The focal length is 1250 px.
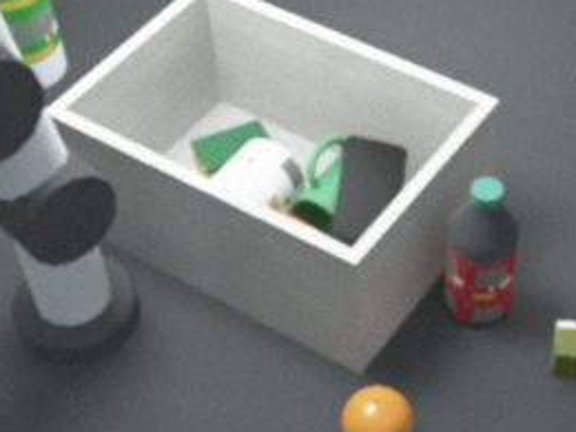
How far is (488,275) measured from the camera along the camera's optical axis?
1.22m

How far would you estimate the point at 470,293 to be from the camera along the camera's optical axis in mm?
1242

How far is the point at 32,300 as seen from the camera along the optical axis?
1.30 metres

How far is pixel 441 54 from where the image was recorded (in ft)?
5.20

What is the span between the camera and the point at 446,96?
1292 mm

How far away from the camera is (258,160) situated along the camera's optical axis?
135.0 centimetres

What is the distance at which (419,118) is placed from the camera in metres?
1.34

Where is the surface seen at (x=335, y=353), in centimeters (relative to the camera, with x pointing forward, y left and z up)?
(125.8, -4.8, -13.9)

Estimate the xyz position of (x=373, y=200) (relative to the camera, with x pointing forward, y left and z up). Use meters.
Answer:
(1.308, -0.089, 0.016)

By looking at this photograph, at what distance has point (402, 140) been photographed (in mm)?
1381

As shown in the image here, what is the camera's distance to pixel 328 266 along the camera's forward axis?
1.16 metres
